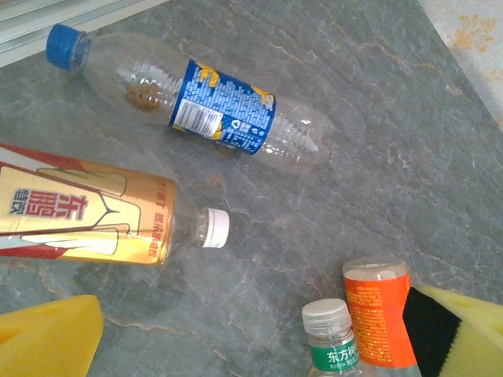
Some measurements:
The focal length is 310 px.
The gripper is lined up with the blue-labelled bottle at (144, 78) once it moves 8.1 centimetres to the left and 4.7 centimetres up.
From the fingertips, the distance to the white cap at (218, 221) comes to 14.1 centimetres.
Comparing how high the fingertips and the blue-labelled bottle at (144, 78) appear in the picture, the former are lower.
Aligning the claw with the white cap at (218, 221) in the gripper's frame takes 2.5 centimetres to the left and 5.1 centimetres down.
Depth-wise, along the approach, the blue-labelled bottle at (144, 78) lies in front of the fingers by 17.2 centimetres.
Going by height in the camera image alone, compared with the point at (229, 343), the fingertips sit higher.
